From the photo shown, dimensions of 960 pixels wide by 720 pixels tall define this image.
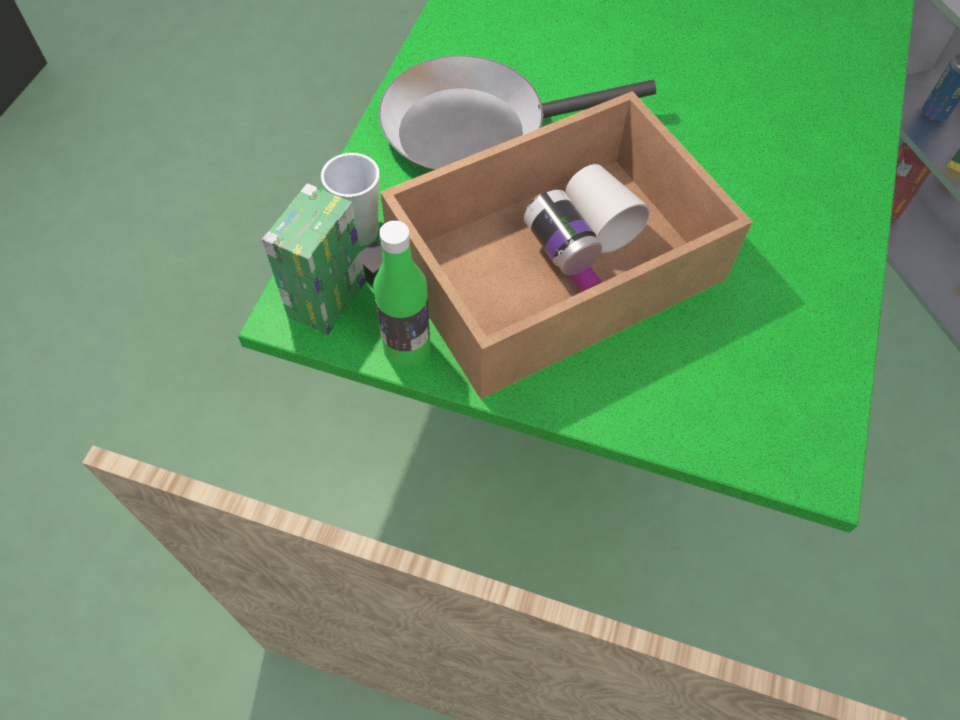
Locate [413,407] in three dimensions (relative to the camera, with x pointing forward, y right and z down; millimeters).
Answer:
(1880, -149, 106)

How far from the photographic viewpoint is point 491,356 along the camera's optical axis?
0.956 m

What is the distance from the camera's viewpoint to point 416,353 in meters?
1.031

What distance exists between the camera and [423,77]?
1281mm

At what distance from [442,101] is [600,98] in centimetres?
24.3

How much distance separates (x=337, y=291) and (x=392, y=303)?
0.461 feet

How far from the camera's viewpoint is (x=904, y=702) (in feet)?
5.191

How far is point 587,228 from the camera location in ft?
3.472

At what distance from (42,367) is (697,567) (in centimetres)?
151.1

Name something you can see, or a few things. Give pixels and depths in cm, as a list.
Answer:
- cup (355, 180): 111.7 cm
- pan (471, 108): 128.3 cm

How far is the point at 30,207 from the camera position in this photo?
84.71 inches

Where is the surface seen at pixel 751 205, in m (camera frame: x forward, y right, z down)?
(1.200, 0.388, -0.221)

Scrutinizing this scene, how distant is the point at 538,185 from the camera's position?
3.881 ft

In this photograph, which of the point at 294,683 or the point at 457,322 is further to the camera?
the point at 294,683

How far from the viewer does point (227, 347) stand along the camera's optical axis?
6.399 ft

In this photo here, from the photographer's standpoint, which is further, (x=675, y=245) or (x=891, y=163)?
(x=891, y=163)

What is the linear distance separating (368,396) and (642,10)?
97.7 cm
